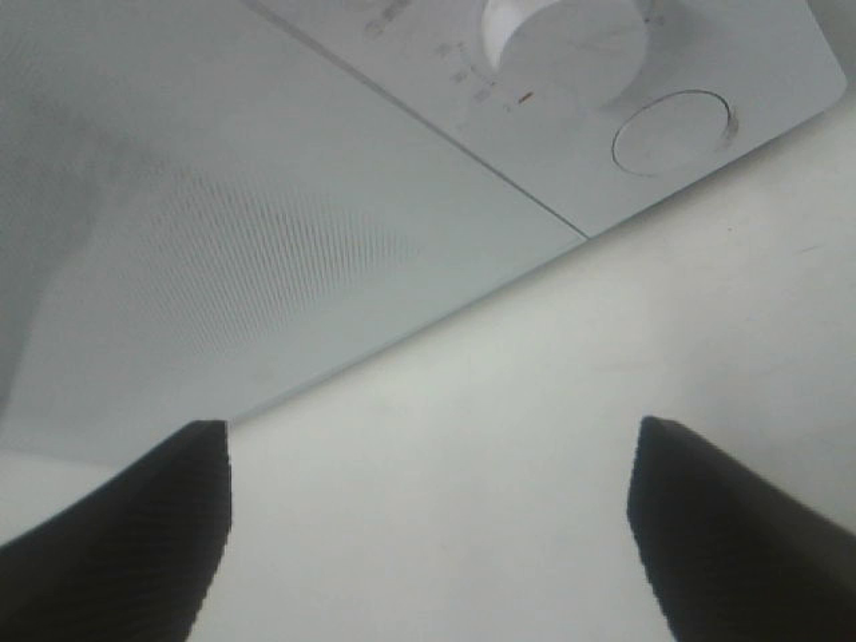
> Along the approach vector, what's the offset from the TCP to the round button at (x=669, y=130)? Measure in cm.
~9.7 centimeters.
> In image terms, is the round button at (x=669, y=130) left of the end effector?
No.
